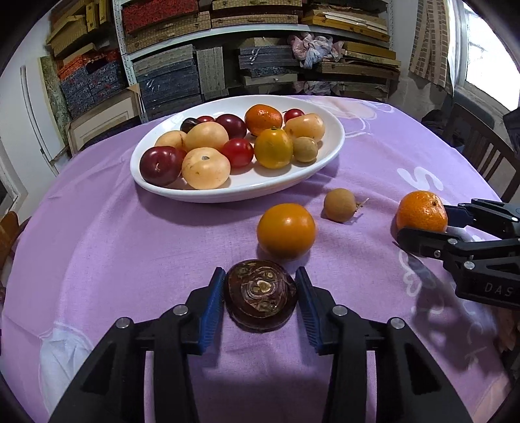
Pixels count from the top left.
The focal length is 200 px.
Input: If the robot picked up the mandarin, which horizontal direction would it need to carry it to reach the orange-yellow fruit at (286,230)?
Output: Left
Input: Suppose the fingers open to 9cm. Is the orange-yellow fruit at (286,230) narrow enough to slip between them? (Y/N)
Output: Y
Input: Along the horizontal axis of the image, is the mandarin left or right of the small brown fruit at (340,205)?
Output: Right
